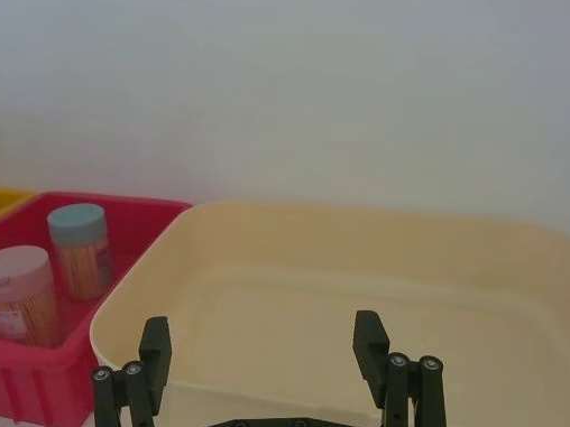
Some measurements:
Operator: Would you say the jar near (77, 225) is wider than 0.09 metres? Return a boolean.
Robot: False
